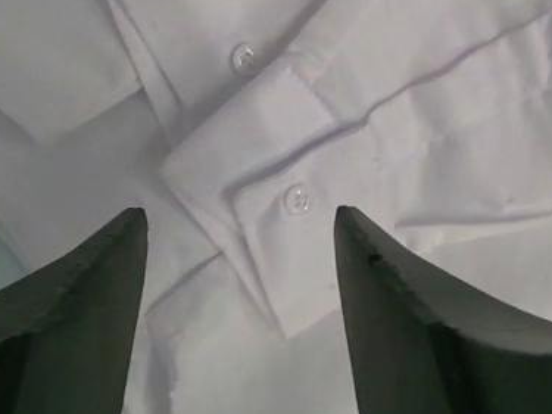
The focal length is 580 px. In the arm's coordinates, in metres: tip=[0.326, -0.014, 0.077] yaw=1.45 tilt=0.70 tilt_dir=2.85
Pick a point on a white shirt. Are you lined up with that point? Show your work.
White shirt: at (479, 16)
Spot straight below the gripper: (218, 172)
Gap right in the image ≈ 0.097 m
Gap up in the image ≈ 0.054 m
Image right, in the arm's axes = (cos(yaw), sin(yaw)) = (cos(1.45), sin(1.45)) = (0.121, 0.993)
Image up, in the arm's axes = (-sin(yaw), cos(yaw)) = (-0.993, 0.121)
Move = gap right × image right + gap up × image up = 0.097 × (0.121, 0.993) + 0.054 × (-0.993, 0.121) = (-0.042, 0.103) m
Target = tip + move = (0.326, -0.014) + (-0.042, 0.103) = (0.284, 0.089) m
Distance to move = √((-0.042)² + 0.103²) = 0.111 m
Lined up (within 0.02 m)? 0.111 ≥ 0.02, so no
